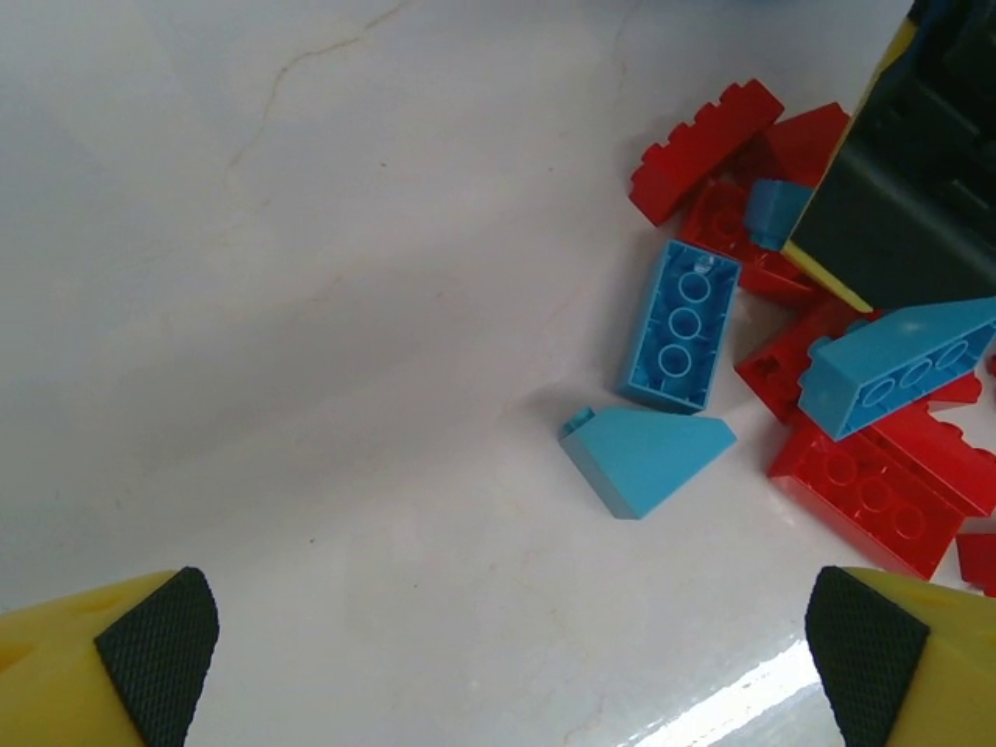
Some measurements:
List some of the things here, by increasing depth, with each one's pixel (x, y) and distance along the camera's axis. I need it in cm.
- light blue toy brick: [886, 364], 19.5 cm
- blue toy brick: [634, 461], 21.7 cm
- red toy brick: [932, 450], 22.6 cm
- red toy brick: [855, 487], 22.9 cm
- red toy brick: [967, 389], 23.3 cm
- light blue toy brick: [676, 341], 23.9 cm
- red toy brick: [772, 372], 24.2 cm
- red toy brick: [669, 173], 24.5 cm

